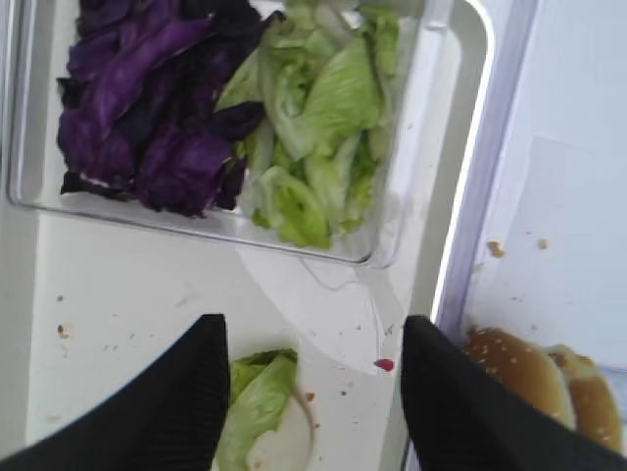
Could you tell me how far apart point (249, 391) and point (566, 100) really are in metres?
Looks like 0.241 m.
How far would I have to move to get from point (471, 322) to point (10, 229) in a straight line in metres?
0.278 m
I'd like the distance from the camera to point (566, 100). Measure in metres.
I'd estimate 0.267 m.
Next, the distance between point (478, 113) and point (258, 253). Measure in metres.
~0.147 m
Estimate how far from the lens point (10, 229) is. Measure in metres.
Estimated at 0.281 m.
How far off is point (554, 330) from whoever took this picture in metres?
Roughly 0.287 m.
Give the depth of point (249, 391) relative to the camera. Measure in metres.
Looks like 0.275 m.
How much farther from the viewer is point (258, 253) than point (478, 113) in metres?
It's 0.044 m deeper.
